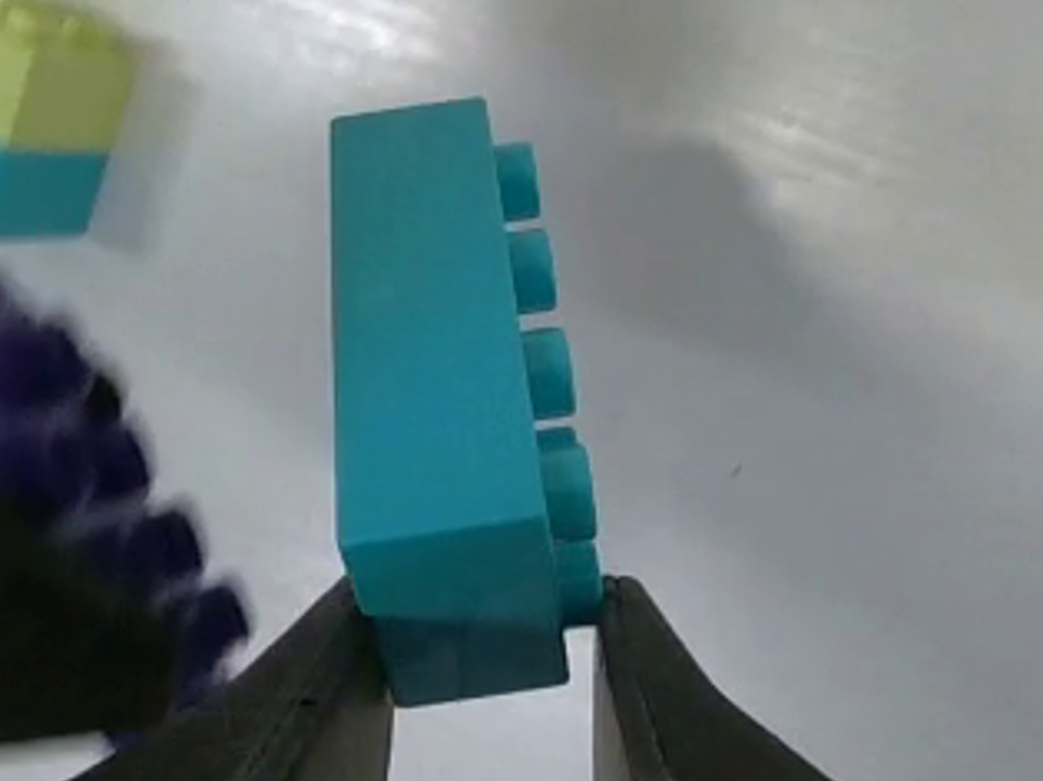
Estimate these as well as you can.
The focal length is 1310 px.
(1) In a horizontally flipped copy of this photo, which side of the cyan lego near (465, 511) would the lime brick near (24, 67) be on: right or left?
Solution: right
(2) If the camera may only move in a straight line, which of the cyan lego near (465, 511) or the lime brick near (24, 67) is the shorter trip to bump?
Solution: the cyan lego
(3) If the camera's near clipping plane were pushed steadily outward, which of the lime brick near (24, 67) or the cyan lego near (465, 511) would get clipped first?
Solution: the cyan lego
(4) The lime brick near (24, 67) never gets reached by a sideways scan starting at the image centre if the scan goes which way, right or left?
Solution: right
